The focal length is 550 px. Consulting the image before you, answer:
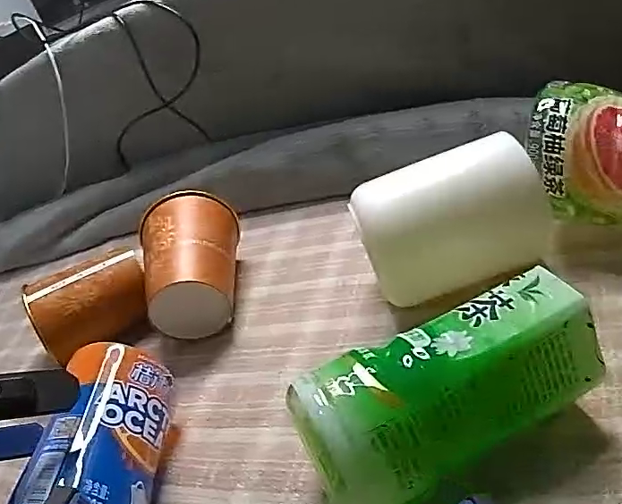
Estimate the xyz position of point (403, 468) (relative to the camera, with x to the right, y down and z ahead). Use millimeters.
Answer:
(29, 66, 159)

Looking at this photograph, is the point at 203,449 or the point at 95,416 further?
the point at 203,449

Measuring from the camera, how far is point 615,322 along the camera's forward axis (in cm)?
22.8

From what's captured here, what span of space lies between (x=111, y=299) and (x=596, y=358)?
27.4 cm

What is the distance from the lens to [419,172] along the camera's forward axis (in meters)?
0.260

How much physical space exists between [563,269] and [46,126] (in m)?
0.453

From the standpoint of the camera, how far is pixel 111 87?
1.430 ft

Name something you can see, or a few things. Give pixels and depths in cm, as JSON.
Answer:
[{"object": "green cup", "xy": [443, 404], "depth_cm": 16.5}]

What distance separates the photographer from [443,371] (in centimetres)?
17.1

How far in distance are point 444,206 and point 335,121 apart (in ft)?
0.561

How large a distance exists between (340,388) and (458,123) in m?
0.234

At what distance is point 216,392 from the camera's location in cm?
28.1

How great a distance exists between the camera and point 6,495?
0.261 meters

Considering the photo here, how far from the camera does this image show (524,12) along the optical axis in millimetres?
323

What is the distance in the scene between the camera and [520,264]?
260mm

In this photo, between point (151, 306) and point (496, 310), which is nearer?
point (496, 310)

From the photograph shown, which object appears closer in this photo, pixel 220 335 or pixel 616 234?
pixel 616 234

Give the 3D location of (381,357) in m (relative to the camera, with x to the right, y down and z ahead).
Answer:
(0.023, 0.034, 0.178)
